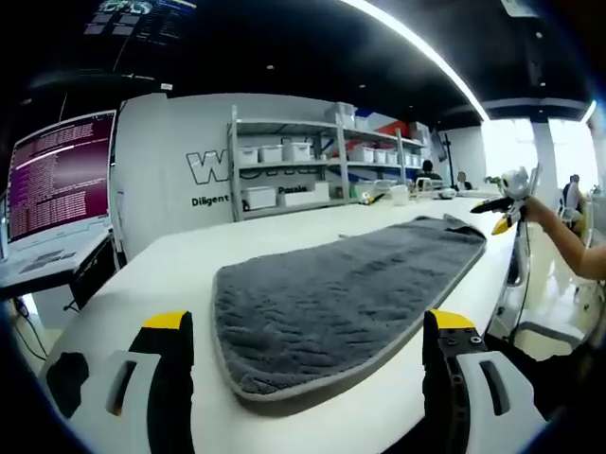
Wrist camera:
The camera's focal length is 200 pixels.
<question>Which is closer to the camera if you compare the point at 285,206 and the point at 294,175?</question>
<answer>the point at 285,206</answer>
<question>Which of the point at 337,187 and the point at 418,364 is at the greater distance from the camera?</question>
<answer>the point at 337,187</answer>
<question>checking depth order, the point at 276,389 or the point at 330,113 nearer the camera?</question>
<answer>the point at 276,389</answer>
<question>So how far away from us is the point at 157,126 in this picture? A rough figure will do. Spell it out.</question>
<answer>one hundred ninety-four centimetres</answer>
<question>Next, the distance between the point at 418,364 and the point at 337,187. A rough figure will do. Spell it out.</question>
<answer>three hundred twenty-one centimetres</answer>
